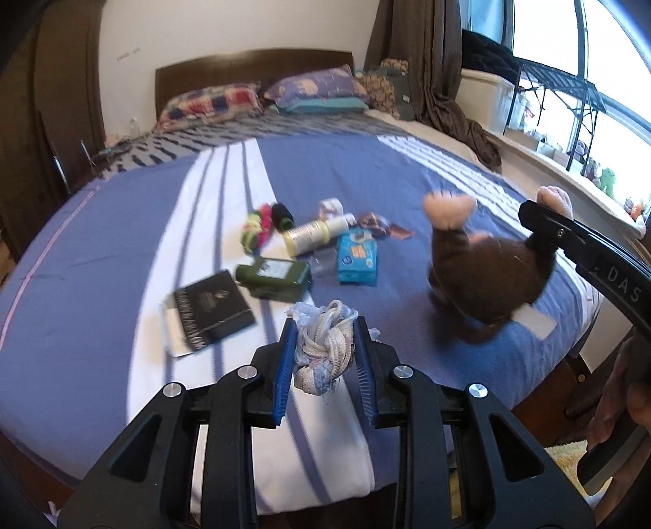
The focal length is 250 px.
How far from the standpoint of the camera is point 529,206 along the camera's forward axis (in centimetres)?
11.9

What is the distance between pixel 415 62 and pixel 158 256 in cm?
166.1

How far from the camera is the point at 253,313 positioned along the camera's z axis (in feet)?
0.792

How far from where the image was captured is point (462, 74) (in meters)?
0.963

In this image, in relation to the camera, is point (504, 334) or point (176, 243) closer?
point (504, 334)

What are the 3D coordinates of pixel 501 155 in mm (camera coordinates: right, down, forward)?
(836, -513, 897)

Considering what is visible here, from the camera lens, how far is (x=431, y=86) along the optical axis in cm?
109.2

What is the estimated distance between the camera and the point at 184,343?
20.4 cm

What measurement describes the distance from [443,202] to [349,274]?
0.465 feet

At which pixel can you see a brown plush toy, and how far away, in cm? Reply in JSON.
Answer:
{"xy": [480, 280], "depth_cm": 14.6}

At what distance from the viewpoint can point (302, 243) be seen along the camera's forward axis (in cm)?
30.5

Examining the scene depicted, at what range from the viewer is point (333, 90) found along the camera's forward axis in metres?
1.321

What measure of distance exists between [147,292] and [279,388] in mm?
276

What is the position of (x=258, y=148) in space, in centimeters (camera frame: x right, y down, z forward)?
(-20.8, -35.2, 69.7)

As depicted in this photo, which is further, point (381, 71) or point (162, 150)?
point (381, 71)

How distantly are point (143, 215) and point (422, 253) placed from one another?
514 millimetres

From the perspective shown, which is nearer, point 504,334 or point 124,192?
point 504,334

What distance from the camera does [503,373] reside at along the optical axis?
0.194 metres

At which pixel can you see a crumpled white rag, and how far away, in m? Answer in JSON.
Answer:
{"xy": [323, 344], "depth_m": 0.122}
